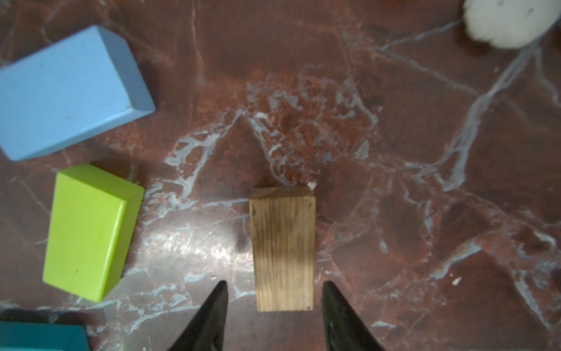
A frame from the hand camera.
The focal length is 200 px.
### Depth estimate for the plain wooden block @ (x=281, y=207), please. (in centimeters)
About 8.8 cm

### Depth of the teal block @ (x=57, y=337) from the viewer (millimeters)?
About 120 mm

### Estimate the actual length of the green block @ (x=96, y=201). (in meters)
About 0.063 m

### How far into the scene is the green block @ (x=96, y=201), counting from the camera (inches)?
About 3.5 in

